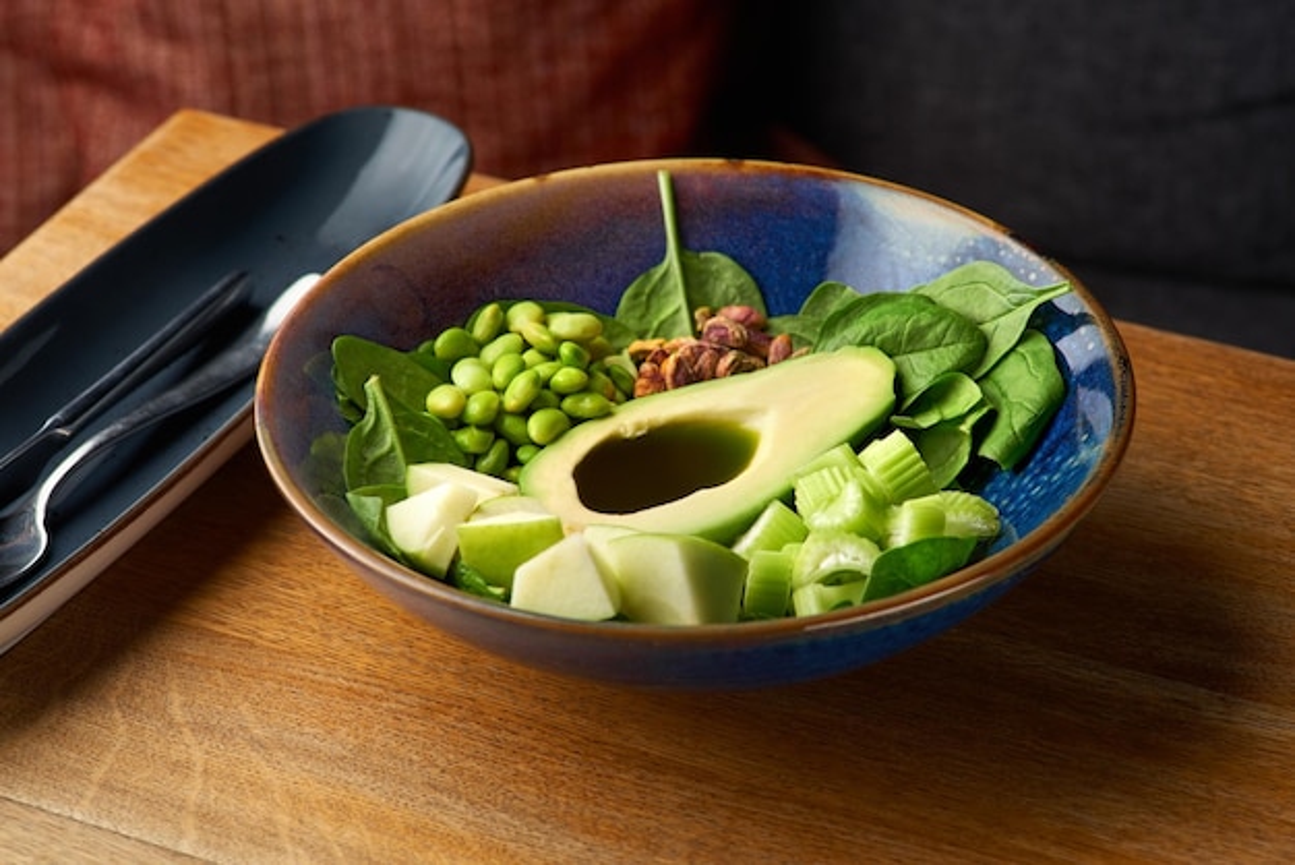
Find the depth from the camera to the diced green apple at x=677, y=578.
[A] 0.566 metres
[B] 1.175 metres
A
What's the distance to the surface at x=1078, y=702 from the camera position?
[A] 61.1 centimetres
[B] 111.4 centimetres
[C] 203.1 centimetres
A
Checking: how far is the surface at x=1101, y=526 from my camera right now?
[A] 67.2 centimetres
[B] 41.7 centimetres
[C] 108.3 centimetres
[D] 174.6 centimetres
A
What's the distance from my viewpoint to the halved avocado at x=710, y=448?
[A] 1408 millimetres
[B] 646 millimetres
B
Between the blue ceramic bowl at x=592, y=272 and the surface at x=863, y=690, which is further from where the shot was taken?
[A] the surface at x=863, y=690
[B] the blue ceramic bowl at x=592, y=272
B
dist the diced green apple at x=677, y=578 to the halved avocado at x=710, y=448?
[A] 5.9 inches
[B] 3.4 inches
B
